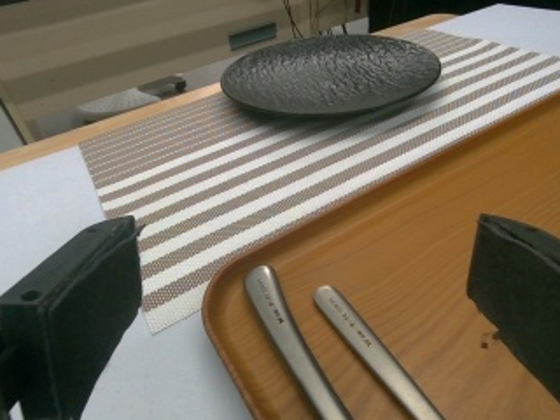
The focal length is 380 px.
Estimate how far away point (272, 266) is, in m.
0.198
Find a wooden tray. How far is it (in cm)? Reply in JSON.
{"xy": [541, 170], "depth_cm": 23.7}
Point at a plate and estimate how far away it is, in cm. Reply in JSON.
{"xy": [338, 74], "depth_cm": 38.5}
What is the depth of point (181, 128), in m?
0.352
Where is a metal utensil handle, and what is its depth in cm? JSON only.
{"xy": [261, 282], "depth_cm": 18.6}
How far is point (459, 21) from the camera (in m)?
0.511
